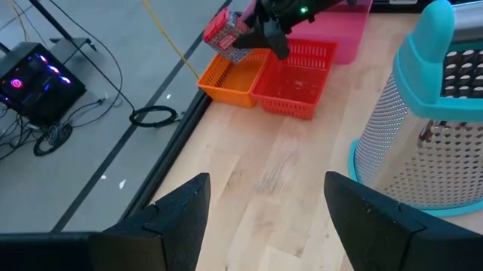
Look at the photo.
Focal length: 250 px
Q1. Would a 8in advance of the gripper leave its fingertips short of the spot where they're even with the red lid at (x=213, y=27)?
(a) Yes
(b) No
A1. (a)

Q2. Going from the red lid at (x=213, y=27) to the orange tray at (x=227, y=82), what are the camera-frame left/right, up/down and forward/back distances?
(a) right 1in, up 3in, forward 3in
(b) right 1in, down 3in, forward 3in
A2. (b)

